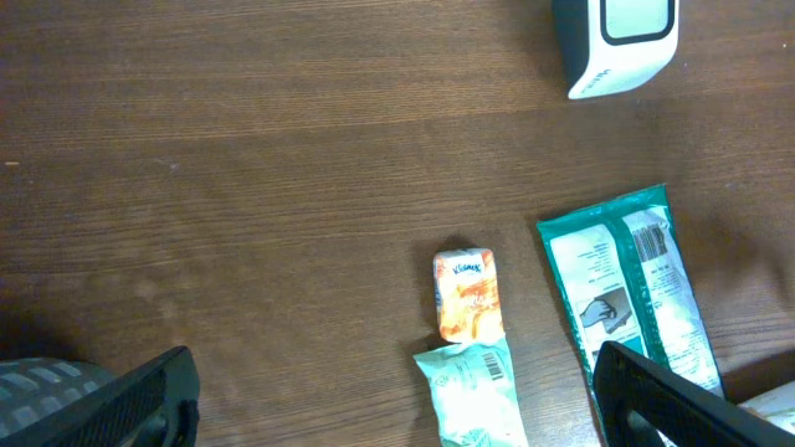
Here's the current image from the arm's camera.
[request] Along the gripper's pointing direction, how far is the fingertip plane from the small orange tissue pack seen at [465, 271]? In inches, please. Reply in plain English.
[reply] The along-axis distance from the fingertips to the small orange tissue pack seen at [465, 271] works out to 8.8 in.
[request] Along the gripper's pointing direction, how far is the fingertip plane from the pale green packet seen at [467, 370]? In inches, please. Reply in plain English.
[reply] The along-axis distance from the fingertips to the pale green packet seen at [467, 370] works out to 7.0 in.
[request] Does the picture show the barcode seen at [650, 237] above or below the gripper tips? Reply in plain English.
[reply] The barcode seen at [650, 237] appears above the gripper tips in the picture.
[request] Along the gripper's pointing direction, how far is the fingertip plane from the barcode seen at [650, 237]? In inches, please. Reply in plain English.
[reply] The along-axis distance from the fingertips to the barcode seen at [650, 237] works out to 10.7 in.
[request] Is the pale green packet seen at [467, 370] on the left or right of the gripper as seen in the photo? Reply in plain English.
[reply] To grasp the pale green packet seen at [467, 370], the jaws have to slide right.
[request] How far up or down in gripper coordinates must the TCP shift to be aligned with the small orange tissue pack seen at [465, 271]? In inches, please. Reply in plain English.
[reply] The up/down move of the end effector in its own frame that lines it up with the small orange tissue pack seen at [465, 271] is 4.6 in down.
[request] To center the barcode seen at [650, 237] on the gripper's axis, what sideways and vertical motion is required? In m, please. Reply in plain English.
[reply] The alignment correction needed for the barcode seen at [650, 237] in the gripper's own frame is 0.243 m right and 0.110 m down.
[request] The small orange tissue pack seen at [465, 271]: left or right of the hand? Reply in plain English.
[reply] The side of the gripper that the small orange tissue pack seen at [465, 271] is on is the right.
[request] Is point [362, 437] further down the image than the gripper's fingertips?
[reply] Yes.
